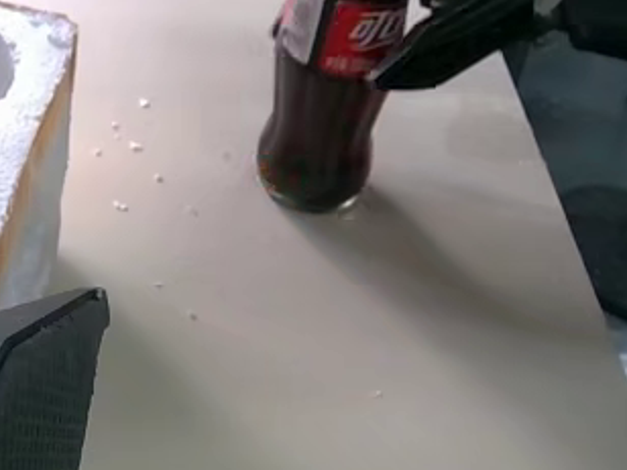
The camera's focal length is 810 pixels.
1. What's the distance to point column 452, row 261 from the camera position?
37.6 centimeters.
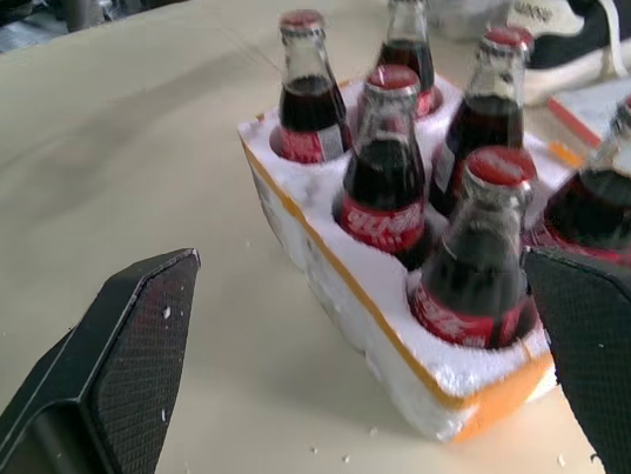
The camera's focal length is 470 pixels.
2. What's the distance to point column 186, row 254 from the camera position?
9.4 centimeters.
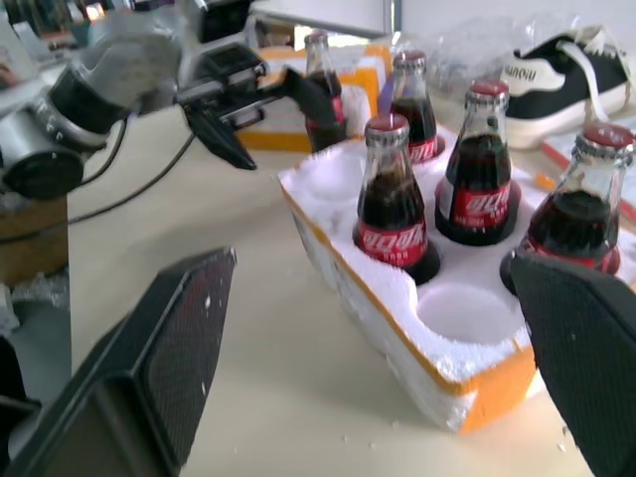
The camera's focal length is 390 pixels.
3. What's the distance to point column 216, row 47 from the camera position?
32.8 centimeters.
